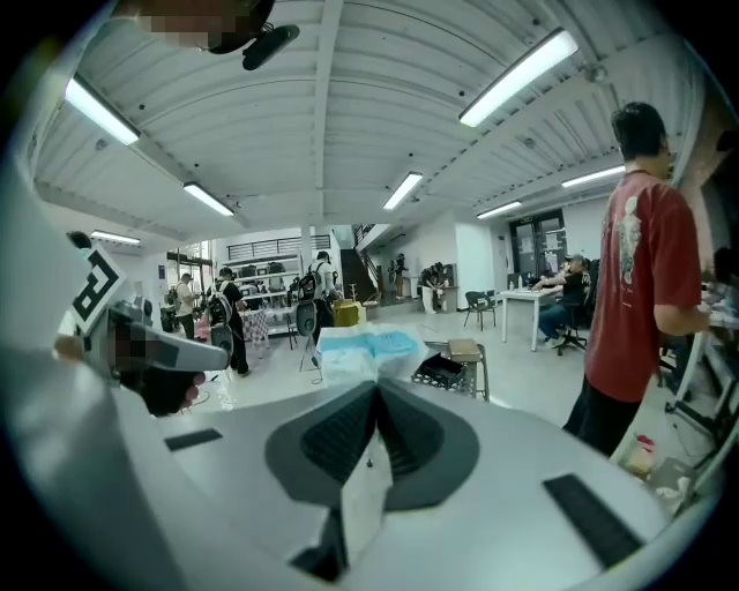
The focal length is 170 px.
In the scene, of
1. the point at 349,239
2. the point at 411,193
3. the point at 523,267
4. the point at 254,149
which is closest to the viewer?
the point at 254,149

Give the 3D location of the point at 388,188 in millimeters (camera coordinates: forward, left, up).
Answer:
(3160, -269, 2127)

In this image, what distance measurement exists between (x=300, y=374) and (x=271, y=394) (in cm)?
47.1

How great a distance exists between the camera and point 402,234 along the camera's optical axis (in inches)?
238.62

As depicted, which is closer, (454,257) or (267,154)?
(267,154)

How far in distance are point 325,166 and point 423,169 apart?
1.61 metres

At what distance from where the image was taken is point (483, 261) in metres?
4.46

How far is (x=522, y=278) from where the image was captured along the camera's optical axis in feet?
7.52

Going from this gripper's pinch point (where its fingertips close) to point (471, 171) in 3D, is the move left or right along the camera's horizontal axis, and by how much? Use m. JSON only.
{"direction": "right", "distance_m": 1.735}

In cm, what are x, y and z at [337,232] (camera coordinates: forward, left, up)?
(600.7, 133.7, 226.4)

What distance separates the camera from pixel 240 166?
178.1cm

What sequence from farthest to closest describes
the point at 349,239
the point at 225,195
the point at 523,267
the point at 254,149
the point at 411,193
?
the point at 349,239
the point at 523,267
the point at 411,193
the point at 225,195
the point at 254,149

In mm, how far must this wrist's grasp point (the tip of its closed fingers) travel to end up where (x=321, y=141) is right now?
2334

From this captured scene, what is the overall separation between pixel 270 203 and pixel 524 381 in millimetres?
4959

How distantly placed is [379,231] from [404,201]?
1.46 meters

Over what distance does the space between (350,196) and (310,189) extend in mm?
1060

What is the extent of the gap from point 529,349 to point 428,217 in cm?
440.5

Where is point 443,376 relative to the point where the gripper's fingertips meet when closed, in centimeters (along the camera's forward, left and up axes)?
(56.9, -29.9, -29.2)

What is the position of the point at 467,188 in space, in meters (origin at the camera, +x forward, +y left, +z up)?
(3.177, -1.982, 2.305)

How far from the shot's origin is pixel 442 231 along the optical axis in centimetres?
461.5

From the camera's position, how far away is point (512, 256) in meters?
4.57

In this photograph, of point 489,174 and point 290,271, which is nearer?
point 489,174

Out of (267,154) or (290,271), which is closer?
(267,154)

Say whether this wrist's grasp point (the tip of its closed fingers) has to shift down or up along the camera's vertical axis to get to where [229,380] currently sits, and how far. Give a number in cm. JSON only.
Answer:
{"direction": "down", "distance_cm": 111.8}

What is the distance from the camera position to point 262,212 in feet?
11.23

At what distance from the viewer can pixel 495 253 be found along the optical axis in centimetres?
447.6

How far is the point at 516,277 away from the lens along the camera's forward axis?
228.4 cm
